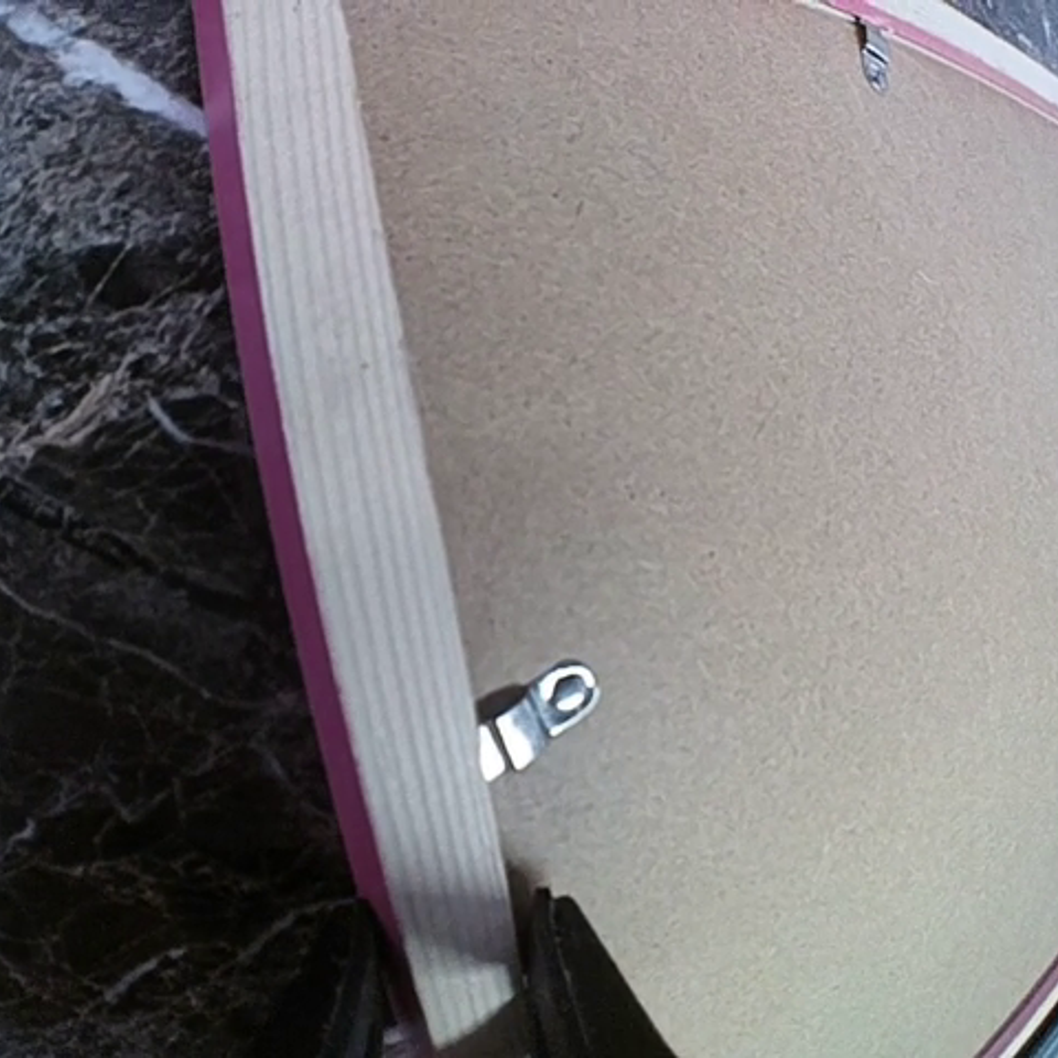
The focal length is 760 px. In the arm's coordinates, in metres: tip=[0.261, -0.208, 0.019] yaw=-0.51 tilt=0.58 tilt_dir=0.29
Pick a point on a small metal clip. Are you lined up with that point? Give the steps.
Small metal clip: at (560, 695)
Going straight down, the gripper lands at: (455, 932)
Error right in the picture: about 0.017 m
Error up in the picture: about 0.031 m
Picture right, in the arm's axes = (cos(yaw), sin(yaw)) = (cos(-0.51), sin(-0.51)) = (0.873, -0.488)
Picture up, in the arm's axes = (-sin(yaw), cos(yaw)) = (0.488, 0.873)
Move = error right * picture right + error up * picture up = 0.017 * (0.873, -0.488) + 0.031 * (0.488, 0.873) = (0.030, 0.019) m
Target = tip + move = (0.261, -0.208) + (0.030, 0.019) = (0.291, -0.189) m
Distance to move = sqrt(0.030^2 + 0.019^2) = 0.036 m
Lined up (within 0.02 m)? 0.036 >= 0.02, so no
